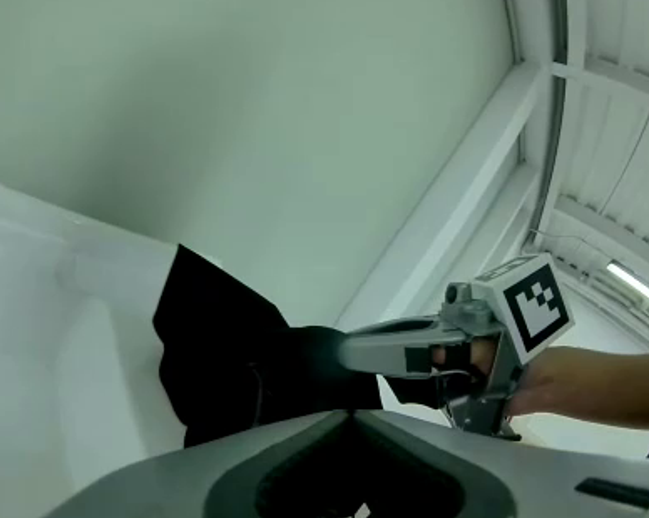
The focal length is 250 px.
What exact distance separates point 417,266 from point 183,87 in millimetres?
1026

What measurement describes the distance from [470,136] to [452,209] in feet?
1.41

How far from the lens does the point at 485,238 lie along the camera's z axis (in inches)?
71.61

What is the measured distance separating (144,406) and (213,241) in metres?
0.49

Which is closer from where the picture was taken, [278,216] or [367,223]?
[278,216]

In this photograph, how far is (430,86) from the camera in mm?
832

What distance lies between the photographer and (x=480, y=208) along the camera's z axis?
172.6 cm

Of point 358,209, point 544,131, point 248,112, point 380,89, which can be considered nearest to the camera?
point 248,112

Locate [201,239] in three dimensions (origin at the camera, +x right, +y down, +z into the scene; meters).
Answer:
(-0.309, -0.052, 0.608)

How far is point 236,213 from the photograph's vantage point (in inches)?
25.17

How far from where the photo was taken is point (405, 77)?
74.7cm

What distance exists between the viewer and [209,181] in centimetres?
55.5

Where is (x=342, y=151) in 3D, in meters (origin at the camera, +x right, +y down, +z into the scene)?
(0.051, -0.333, 0.754)

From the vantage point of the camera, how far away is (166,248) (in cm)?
41.5

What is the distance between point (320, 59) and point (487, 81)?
1.04 m

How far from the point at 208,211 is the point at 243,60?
0.35m

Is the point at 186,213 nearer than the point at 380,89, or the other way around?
the point at 186,213

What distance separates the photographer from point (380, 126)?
795 mm

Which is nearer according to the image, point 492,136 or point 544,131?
point 492,136

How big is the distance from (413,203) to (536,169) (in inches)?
64.84

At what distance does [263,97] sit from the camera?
1.758ft

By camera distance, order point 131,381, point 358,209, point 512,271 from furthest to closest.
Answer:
point 358,209 → point 131,381 → point 512,271

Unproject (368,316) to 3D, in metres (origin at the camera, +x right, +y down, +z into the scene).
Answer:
(0.204, 0.266, 1.129)
